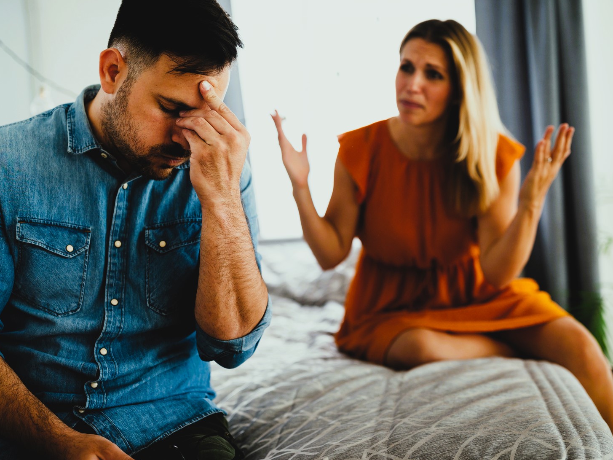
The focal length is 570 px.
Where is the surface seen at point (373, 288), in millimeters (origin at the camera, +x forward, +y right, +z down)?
(1722, 204, 177)

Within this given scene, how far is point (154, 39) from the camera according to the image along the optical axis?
942mm

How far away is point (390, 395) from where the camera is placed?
3.92 ft

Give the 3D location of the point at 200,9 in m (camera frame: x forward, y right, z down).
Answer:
(0.95, -0.18, -0.37)

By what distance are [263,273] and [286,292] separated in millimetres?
149

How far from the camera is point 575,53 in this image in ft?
7.29

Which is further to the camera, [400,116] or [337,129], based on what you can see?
[337,129]

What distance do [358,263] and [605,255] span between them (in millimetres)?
1214

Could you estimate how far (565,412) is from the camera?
3.25 ft

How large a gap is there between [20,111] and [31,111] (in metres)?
0.07

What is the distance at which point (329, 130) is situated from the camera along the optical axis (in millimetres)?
2190

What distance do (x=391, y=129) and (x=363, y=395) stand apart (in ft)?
2.90

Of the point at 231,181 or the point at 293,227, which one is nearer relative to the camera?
the point at 231,181

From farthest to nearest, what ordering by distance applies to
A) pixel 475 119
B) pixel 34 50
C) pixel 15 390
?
pixel 34 50
pixel 475 119
pixel 15 390

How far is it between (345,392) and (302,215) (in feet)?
1.74

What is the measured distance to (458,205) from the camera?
1.63 metres

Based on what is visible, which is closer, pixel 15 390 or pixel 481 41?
pixel 15 390

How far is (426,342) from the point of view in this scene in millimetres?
1425

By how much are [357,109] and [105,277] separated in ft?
4.28

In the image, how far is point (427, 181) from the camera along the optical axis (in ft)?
5.51

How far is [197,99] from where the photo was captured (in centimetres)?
96

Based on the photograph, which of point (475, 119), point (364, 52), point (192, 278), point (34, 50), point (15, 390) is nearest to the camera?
point (15, 390)

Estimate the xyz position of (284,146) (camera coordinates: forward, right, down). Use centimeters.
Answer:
(153, -6, -22)
